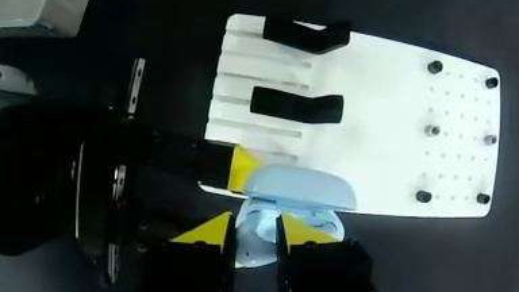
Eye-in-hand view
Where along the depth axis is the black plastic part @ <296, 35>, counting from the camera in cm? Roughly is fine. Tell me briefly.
Roughly 23 centimeters from the viewpoint.
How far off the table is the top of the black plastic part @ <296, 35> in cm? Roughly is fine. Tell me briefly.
Its top is 4 centimeters up.
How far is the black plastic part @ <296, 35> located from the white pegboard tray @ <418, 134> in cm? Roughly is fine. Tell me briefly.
Roughly 14 centimeters in a straight line.
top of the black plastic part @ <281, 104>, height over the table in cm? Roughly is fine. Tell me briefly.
It reaches 4 centimeters.
